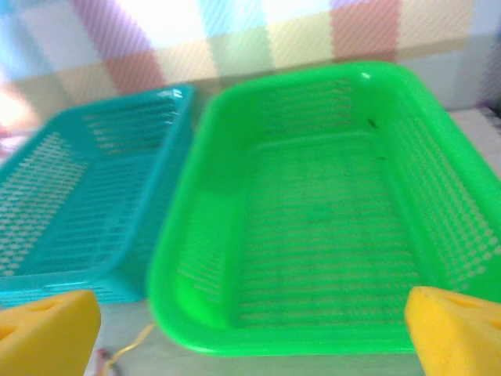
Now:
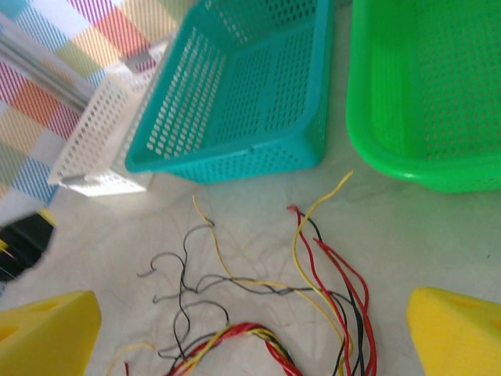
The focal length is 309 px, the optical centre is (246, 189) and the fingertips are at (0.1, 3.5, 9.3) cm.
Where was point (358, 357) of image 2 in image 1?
out of view
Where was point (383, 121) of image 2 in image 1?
[196, 268]
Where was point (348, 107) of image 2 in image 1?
[157, 256]
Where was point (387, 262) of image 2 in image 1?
out of view
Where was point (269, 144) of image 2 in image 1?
[69, 284]
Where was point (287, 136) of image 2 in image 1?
[91, 277]
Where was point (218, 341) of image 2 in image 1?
out of view
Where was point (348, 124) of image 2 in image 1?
[153, 276]
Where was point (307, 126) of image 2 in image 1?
[113, 268]
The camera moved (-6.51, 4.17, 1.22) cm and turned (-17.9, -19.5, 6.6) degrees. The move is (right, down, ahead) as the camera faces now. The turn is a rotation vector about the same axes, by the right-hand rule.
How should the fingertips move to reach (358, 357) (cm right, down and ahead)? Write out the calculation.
In image 1: out of view, so can't triangulate
Depth ≈ 24.4 cm
Right of the camera = (x - centre x) * depth / focal length = (358 - 246) * 24.4 / 309 = 8.8 cm
Down from the camera = (y - centre y) * depth / focal length = (357 - 189) * 24.4 / 309 = 13.3 cm
From the fingertips = (right, down, depth) - fingertips = (8.8, 13.3, 24.4) - (0.1, 3.5, 9.3) = (8.7, 9.8, 15.1) cm
Would closing now pinch that exact spot? no
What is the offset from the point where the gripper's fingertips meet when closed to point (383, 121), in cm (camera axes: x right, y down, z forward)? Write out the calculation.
In image 1: (196, 268)
Lens distortion: small
With the camera's turn undone = (196, 268) rotated by (17.9, 19.5, -6.6) degrees = (306, 168)
Parallax in x = 306 - 383 = -77 px
Pixels from centre = 306 - 246 = 60 px
Depth = (focal length * move right - pixels from centre * move ahead) / parallax = (309 * (-6.51) - 60 * 1.22) / (-77) = (-2011.59 - 73.2) / (-77) = -2084.79 / (-77) = 27.1 cm
Right of the camera = (x - centre x) * depth / focal length = (383 - 246) * 27.1 / 309 = 12.0 cm
Down from the camera = (y - centre y) * depth / focal length = (121 - 189) * 27.1 / 309 = -6.0 cm
From the fingertips = (right, down, depth) - fingertips = (12.0, -6.0, 27.1) - (0.1, 3.5, 9.3) = (11.9, -9.5, 17.8) cm
Would closing now pinch that exact spot? no
